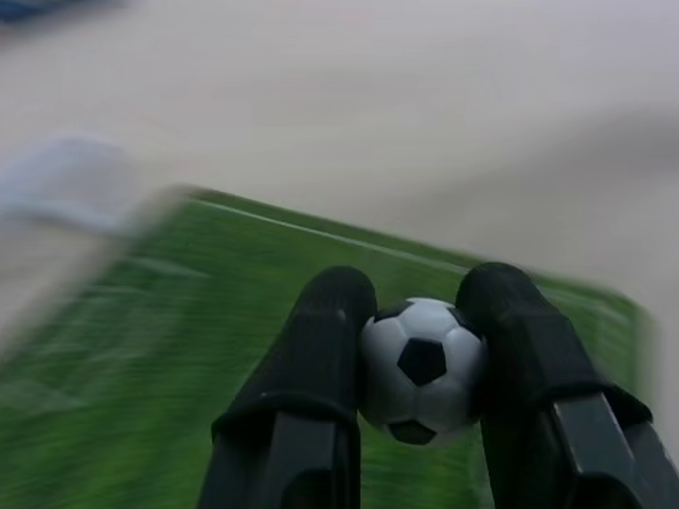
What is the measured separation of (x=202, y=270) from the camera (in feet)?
0.804

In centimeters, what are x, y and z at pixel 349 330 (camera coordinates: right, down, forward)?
(0.1, 1.0, 7.7)

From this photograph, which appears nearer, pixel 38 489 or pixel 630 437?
pixel 630 437

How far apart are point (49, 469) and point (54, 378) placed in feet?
0.121

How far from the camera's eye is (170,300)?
9.12 inches

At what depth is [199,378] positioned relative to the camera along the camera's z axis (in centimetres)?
20.0

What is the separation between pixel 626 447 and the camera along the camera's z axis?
0.058 meters

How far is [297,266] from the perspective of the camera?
0.245 meters

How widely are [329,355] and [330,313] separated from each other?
10 mm

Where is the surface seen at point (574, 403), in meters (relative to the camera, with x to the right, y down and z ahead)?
(0.026, 0.017, 0.062)

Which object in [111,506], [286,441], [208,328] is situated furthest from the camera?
[208,328]

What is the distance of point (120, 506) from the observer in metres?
0.165

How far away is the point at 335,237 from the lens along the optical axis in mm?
260

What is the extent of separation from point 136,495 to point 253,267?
0.343ft

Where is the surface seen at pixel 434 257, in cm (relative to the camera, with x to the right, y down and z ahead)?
(4.1, 0.1, 24.6)

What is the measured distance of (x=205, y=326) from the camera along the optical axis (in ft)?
0.720

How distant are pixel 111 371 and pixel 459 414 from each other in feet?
0.526

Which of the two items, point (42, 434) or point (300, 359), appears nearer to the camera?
point (300, 359)

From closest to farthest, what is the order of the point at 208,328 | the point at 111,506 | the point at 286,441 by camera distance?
the point at 286,441 → the point at 111,506 → the point at 208,328

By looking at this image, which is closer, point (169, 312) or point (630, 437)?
point (630, 437)

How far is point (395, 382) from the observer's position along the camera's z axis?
0.078 meters

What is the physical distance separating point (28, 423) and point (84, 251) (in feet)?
0.297
